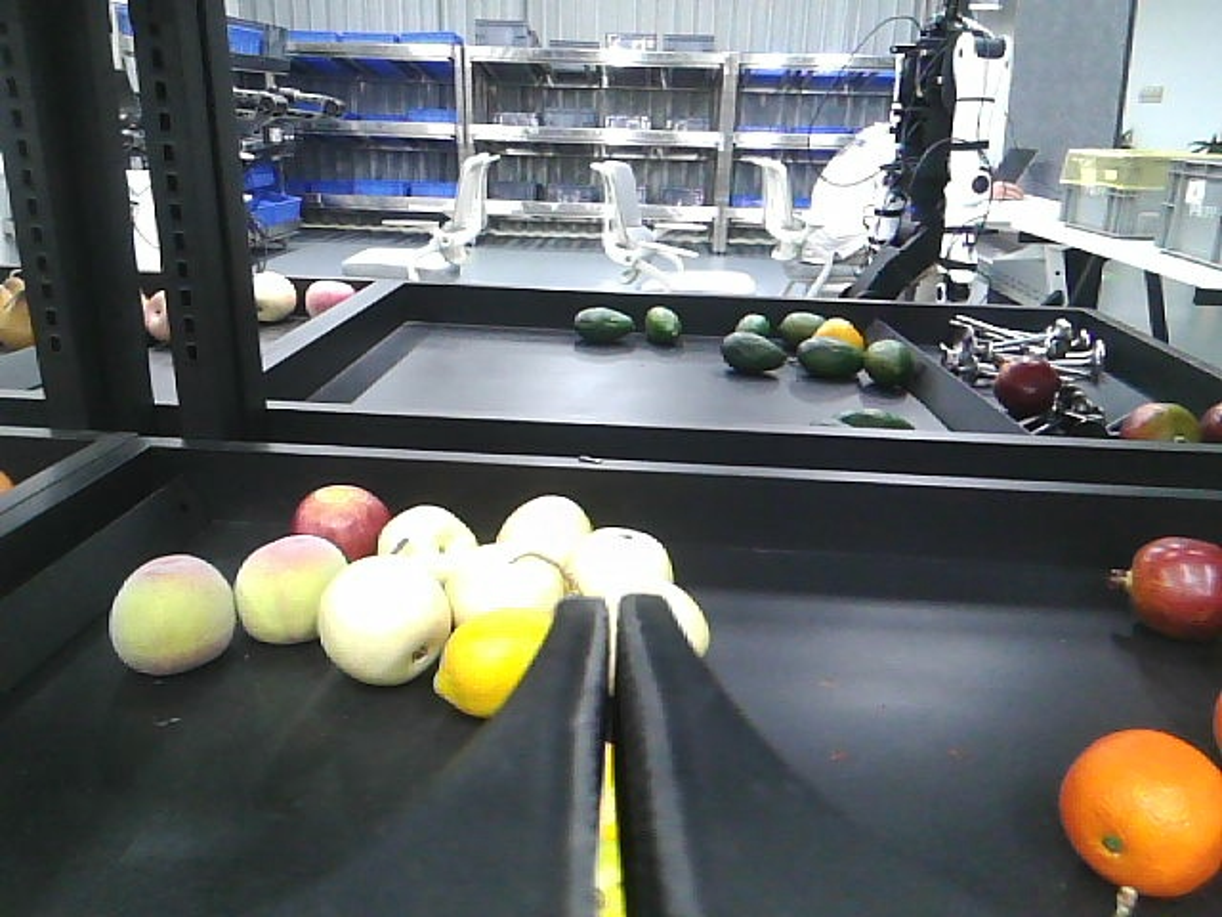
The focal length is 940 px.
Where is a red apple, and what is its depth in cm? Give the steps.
Pixel: (1024, 386)
Edges: (1004, 362), (1048, 407)
Size in the image = sqrt((1048 - 1004)**2 + (407 - 362)**2) = 63 px
True size ~ 7.8 cm
Depth = focal length * true size / size in the image = 940 * 7.8 / 63 = 116.4 cm
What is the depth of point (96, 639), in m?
0.678
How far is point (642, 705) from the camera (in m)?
0.089
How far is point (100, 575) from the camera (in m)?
0.742
